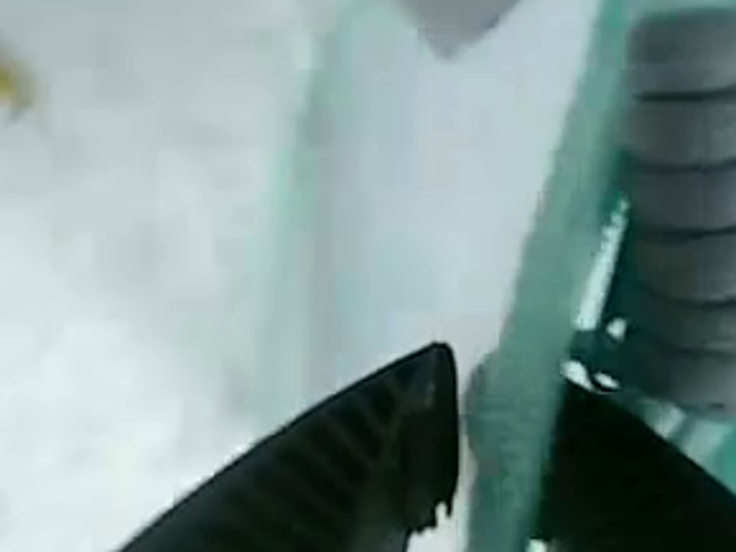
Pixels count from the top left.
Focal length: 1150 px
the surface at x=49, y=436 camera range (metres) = 0.316
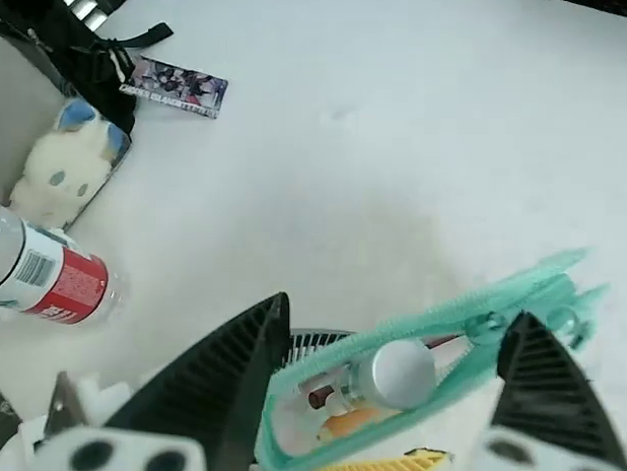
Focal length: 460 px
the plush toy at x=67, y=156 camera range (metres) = 0.422
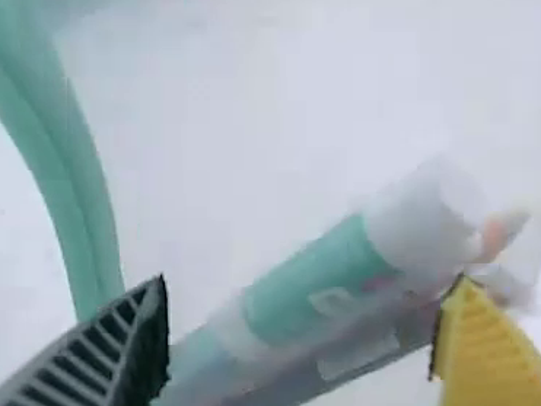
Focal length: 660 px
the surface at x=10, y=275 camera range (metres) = 0.345
